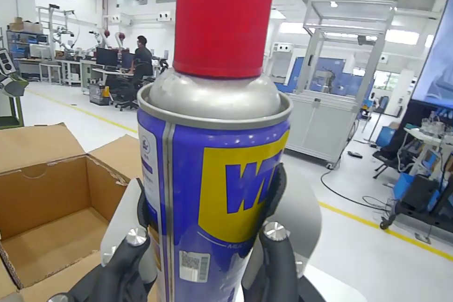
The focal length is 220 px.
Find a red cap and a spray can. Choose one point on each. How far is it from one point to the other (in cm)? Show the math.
Red cap: at (221, 15), depth: about 6.3 cm
Spray can: at (213, 123), depth: about 6.8 cm
Gap across the image: about 3.2 cm
Depth gap = 6.8 - 6.3 = 0.5 cm
Total distance = sqrt(gap across the image^2 + depth gap^2) = sqrt(3.2^2 + 0.5^2) = 3.2 cm
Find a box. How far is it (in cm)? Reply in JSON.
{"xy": [26, 222], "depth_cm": 49.1}
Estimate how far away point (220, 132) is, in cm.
6.9
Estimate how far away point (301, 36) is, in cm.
494.9
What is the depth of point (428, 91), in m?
1.617
